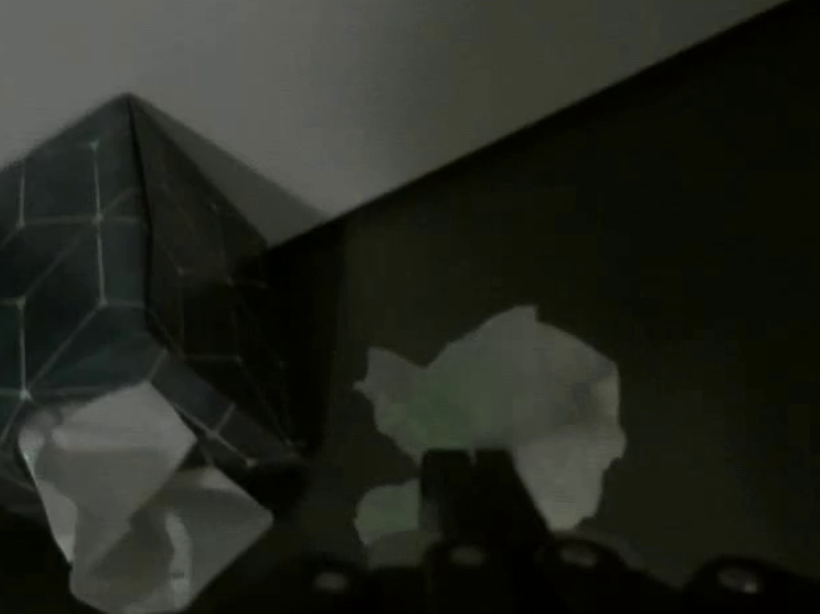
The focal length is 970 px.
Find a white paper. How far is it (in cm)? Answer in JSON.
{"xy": [153, 522], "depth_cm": 37.2}
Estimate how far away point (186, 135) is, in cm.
41.1
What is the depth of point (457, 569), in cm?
12.4
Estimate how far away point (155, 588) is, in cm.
34.6
